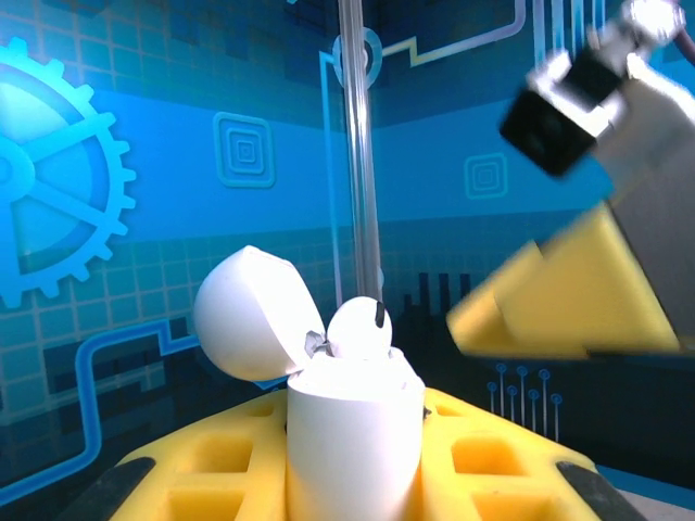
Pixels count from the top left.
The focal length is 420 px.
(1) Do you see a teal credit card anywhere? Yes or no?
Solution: No
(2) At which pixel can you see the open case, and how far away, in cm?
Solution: (x=352, y=433), 5.4 cm
